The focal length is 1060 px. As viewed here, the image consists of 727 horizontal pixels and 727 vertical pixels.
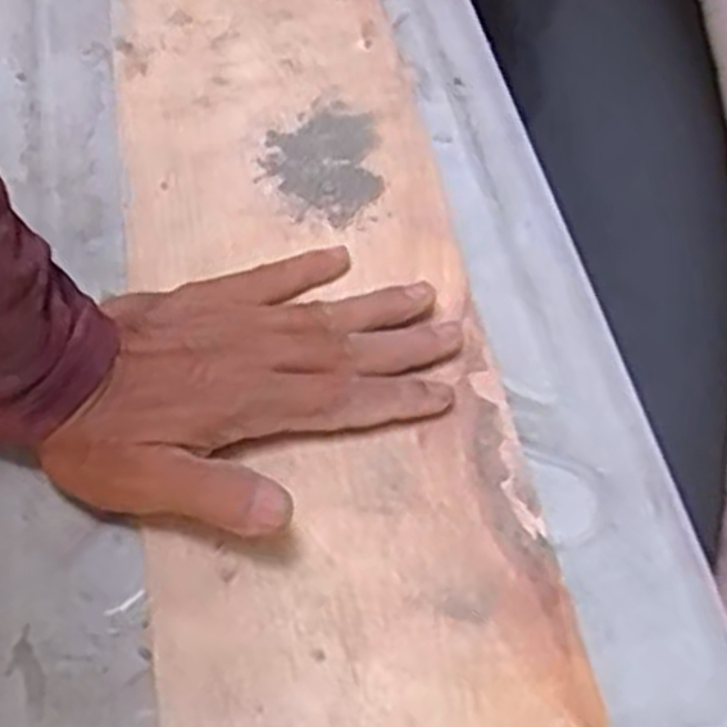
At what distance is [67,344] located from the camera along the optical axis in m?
0.391

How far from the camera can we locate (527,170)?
1.734 feet

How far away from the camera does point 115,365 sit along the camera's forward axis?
0.413 meters

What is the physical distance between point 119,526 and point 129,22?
28.6 cm

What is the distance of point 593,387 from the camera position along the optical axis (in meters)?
0.471

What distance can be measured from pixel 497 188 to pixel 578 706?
245 millimetres

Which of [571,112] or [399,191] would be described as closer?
[399,191]

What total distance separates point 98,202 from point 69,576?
18.5 centimetres

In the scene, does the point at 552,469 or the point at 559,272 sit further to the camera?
the point at 559,272

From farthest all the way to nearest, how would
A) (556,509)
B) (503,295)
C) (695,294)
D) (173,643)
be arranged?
(695,294)
(503,295)
(556,509)
(173,643)

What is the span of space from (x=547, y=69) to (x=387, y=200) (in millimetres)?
460

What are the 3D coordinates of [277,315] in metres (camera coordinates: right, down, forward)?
(-0.036, -0.020, 0.437)

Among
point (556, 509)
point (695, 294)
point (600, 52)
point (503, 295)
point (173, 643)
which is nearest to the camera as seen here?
point (173, 643)

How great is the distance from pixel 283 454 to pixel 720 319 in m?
0.321

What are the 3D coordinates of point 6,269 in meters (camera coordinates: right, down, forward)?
(-0.125, -0.033, 0.365)

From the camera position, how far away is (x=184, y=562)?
0.406 metres

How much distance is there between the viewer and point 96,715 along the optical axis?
1.258 ft

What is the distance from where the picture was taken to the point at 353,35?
0.550 metres

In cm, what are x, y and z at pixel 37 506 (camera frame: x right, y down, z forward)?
(-13.0, 5.6, 42.2)

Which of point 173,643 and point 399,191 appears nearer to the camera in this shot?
point 173,643

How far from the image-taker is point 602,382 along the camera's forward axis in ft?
1.552

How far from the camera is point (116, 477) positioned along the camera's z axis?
15.32 inches
